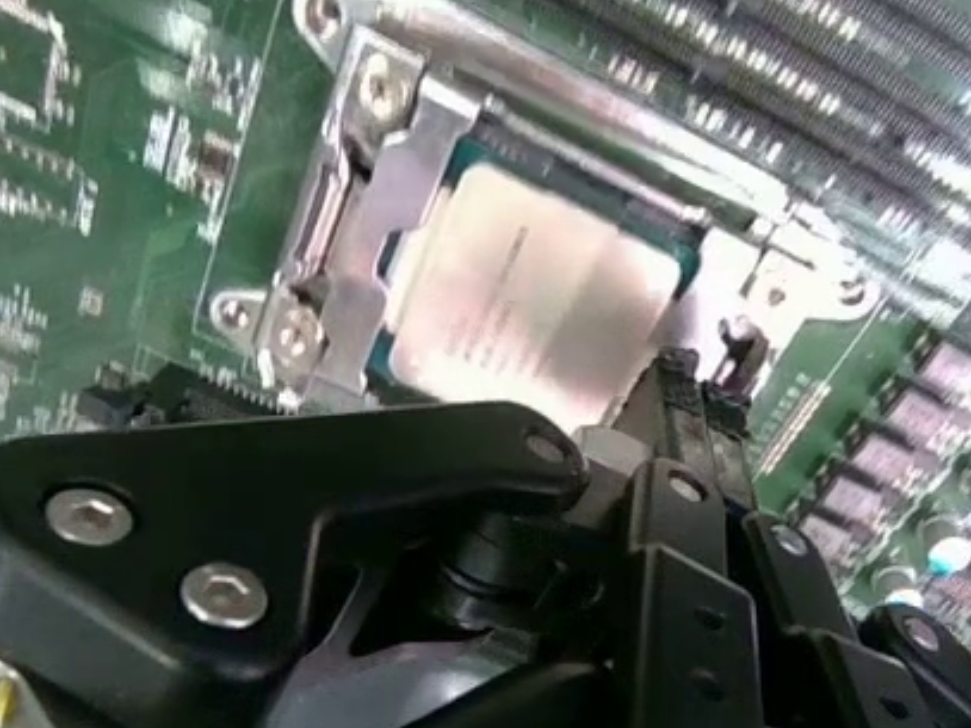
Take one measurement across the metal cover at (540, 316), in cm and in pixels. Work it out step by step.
Physical size: about 4.5 cm
Opposite edges: (399, 251), (644, 364)
Size in the image = sqrt((644 - 399)^2 + (364 - 251)^2) = 270 px
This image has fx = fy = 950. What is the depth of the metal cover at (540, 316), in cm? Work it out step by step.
Depth = focal length * physical size / size in the image = 950 * 4.5 / 270 = 15.8 cm
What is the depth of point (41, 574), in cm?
6.6
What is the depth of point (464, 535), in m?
0.106
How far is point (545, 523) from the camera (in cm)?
10.9
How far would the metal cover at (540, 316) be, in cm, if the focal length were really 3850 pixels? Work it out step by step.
Depth = focal length * physical size / size in the image = 3850 * 4.5 / 270 = 64.2 cm
